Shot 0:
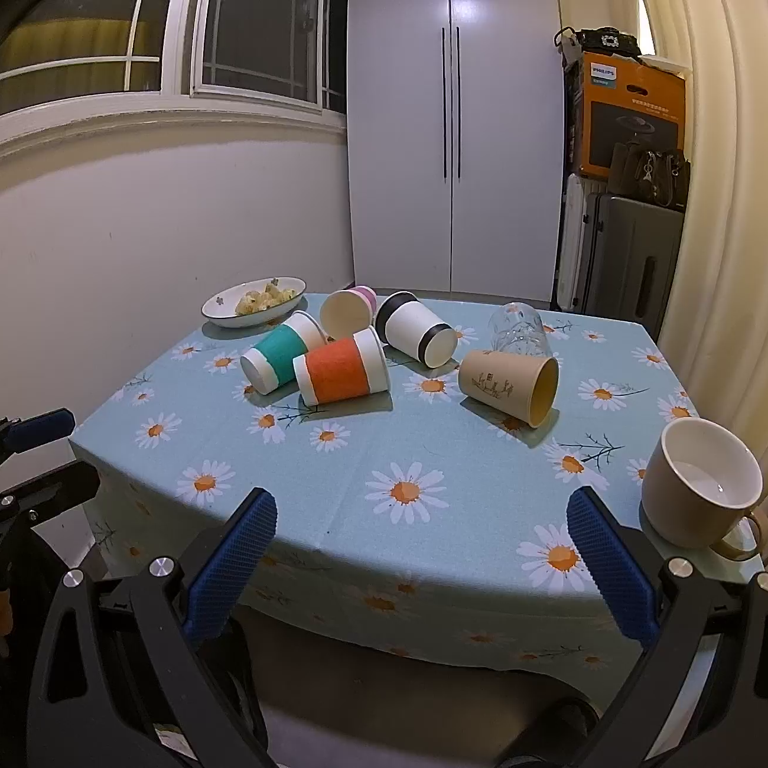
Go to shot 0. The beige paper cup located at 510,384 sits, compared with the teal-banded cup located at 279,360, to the right in the photo.
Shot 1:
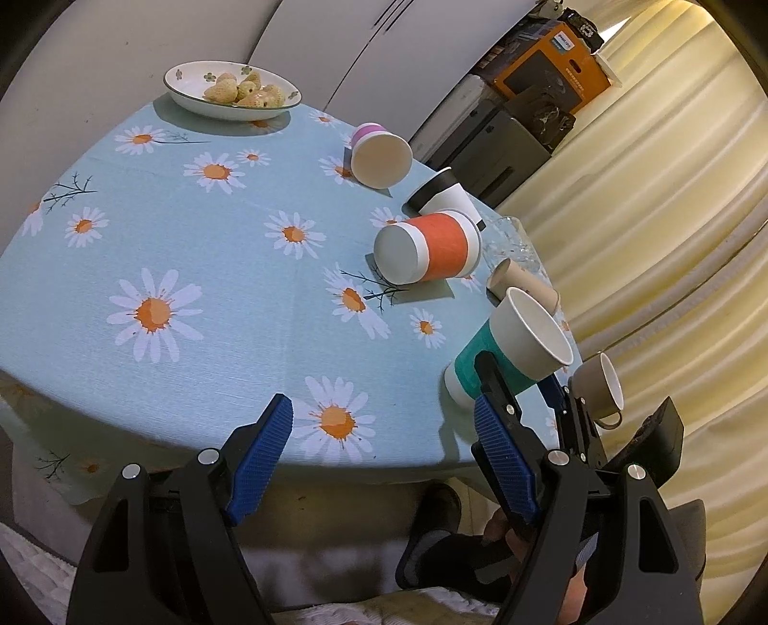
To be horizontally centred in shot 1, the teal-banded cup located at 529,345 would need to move left.
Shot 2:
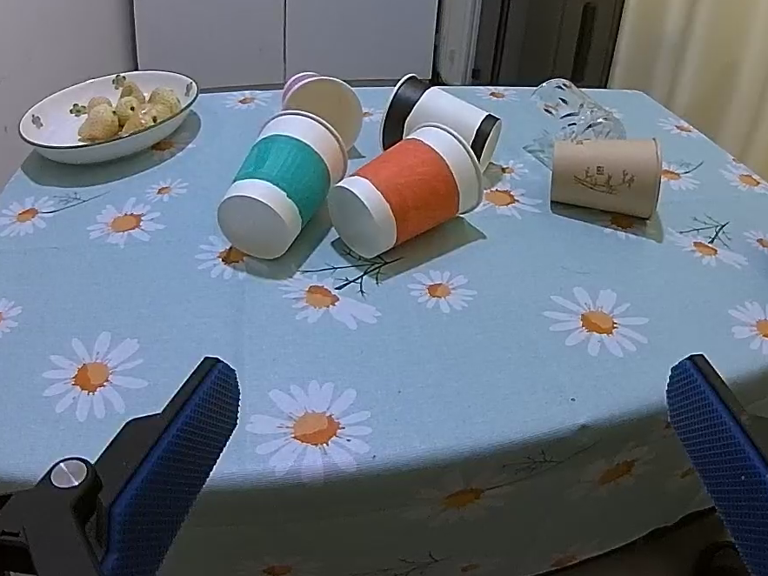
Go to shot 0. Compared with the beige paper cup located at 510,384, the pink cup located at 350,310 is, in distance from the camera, farther.
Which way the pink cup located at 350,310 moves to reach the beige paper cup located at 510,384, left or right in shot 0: right.
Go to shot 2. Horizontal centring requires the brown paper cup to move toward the left.
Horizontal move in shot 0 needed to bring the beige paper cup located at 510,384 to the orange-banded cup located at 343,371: left.
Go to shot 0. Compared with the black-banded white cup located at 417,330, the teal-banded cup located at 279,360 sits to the left in the photo.
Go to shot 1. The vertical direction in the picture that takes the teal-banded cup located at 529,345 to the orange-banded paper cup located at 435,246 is up.
